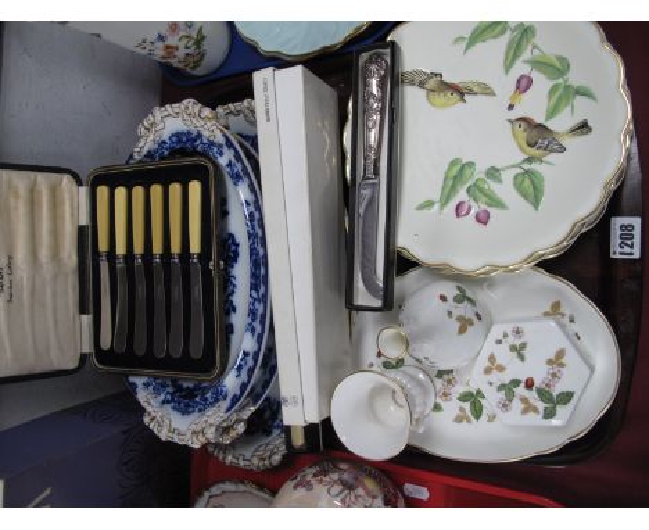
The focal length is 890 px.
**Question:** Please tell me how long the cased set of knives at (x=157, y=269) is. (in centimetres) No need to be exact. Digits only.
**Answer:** 21

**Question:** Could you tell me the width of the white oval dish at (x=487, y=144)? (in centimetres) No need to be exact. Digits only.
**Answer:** 25

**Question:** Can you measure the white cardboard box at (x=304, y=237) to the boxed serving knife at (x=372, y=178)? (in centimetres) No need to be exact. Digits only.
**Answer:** 8

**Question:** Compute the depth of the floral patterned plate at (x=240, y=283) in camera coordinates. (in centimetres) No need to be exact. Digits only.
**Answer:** 86

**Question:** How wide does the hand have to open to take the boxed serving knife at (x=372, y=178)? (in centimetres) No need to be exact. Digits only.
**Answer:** 4

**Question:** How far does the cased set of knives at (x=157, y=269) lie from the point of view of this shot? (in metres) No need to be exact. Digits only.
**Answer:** 0.88

